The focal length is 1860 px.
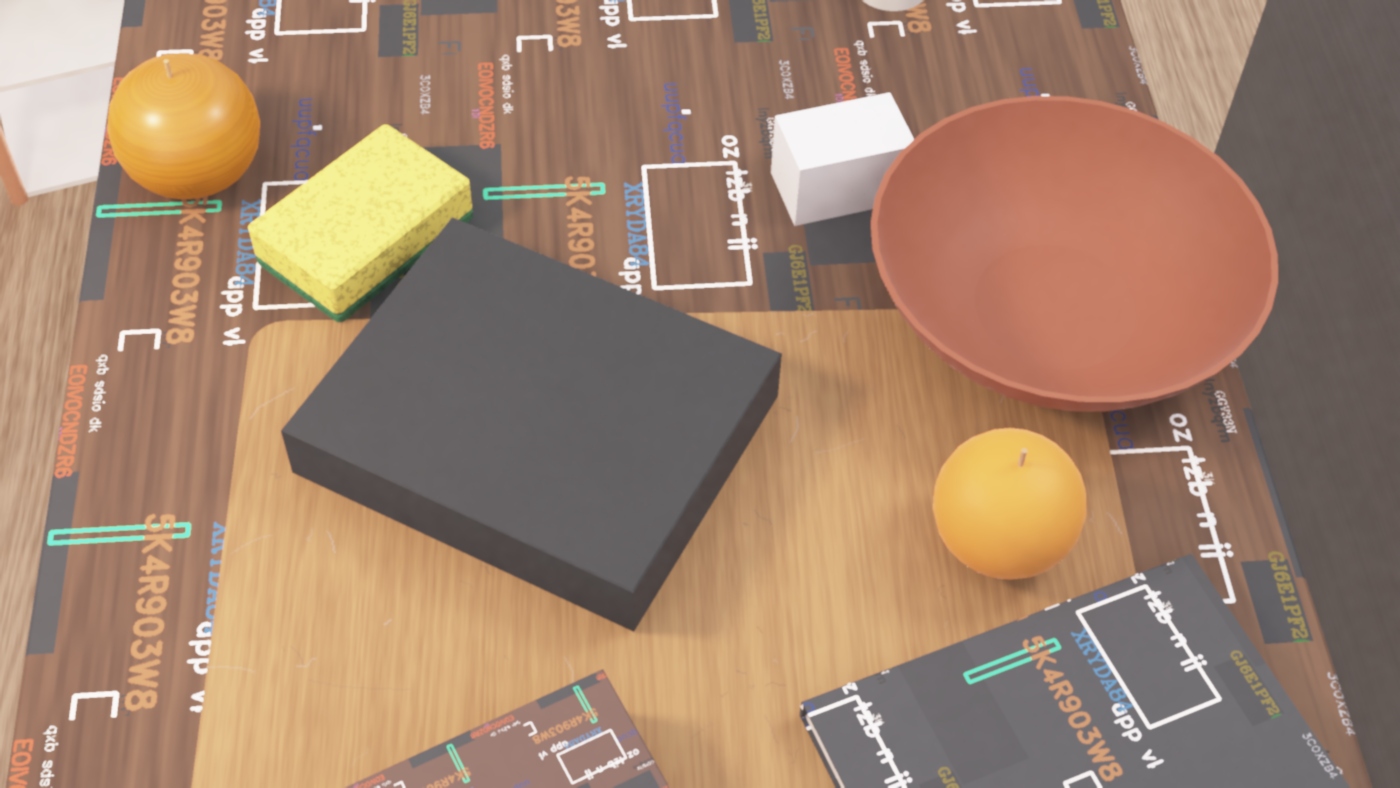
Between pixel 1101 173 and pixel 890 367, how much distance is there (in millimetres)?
154

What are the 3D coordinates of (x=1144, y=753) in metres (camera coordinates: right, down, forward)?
(0.180, 0.145, 0.752)

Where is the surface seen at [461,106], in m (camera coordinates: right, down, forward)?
(-0.126, -0.152, 0.981)

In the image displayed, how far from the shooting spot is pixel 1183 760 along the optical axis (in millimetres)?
750

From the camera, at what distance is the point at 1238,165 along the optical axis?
67.61 inches

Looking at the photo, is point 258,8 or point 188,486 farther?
point 258,8

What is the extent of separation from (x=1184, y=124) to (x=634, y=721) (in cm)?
137.9

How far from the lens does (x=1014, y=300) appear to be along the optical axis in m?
0.904

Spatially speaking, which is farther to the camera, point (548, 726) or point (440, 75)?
point (440, 75)

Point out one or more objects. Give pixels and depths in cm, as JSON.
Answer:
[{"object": "bowl", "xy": [1073, 252], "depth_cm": 92.4}, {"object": "block", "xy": [836, 156], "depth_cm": 90.9}]

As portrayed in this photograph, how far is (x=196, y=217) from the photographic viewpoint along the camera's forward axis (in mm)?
931

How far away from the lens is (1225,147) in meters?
1.749

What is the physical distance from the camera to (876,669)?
78.7cm

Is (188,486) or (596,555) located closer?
(596,555)

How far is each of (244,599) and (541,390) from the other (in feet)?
0.515

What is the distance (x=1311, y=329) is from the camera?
1.568 meters

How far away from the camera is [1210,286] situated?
0.890 meters

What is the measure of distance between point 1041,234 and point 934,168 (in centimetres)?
6.6
